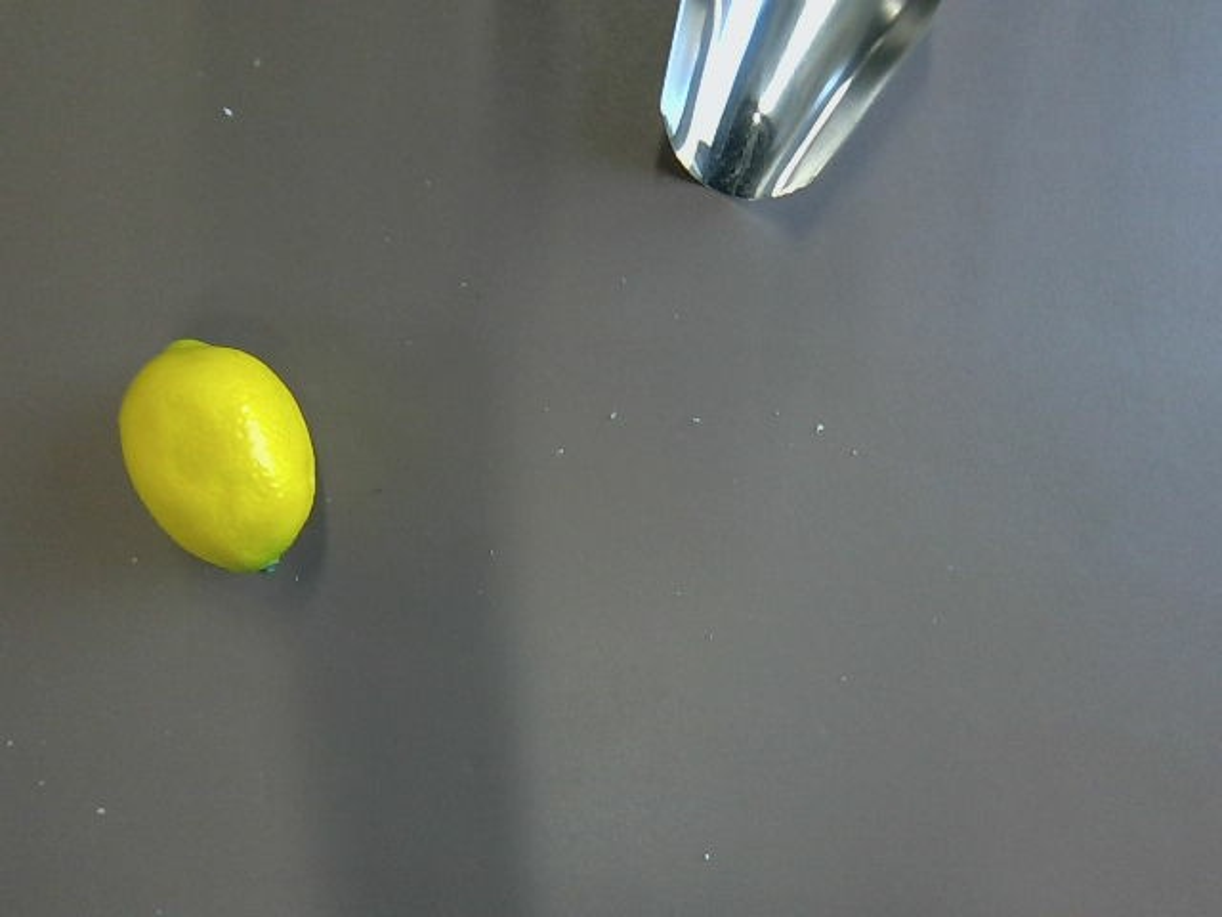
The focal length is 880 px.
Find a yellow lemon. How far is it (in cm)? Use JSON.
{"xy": [218, 449], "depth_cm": 31.5}
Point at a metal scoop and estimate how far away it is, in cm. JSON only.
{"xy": [774, 81], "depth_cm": 34.3}
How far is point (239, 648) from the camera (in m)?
0.377
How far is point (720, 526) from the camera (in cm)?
37.4
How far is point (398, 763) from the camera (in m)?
0.379
